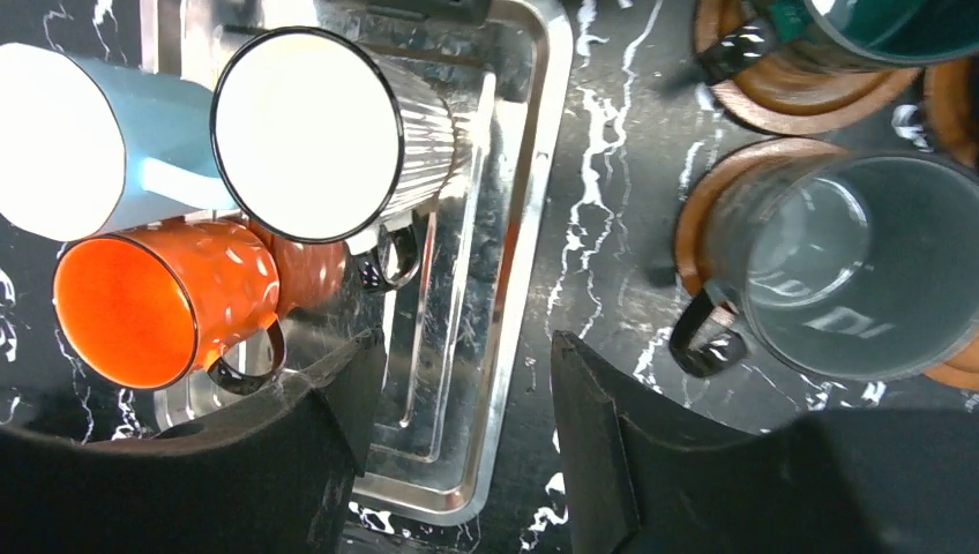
the depth move for the orange cup at (164, 294) to reach the dark teal cup at (830, 35), relative to the camera, is closer
To be in the horizontal centre of the wrist-camera image, the coaster at (786, 100) would need to be nudged to the left.
Vertical direction in the photo, the coaster at (786, 100) to the orange cup at (164, 294): down.
Which way the coaster at (786, 100) moves to reach the orange cup at (164, 294), left or right in the image: left.
the coaster at (786, 100) is the destination; in depth from the camera, the dark teal cup at (830, 35) goes farther
The orange cup at (164, 294) lies, in relation to the dark teal cup at (830, 35), on the left side of it in the image.
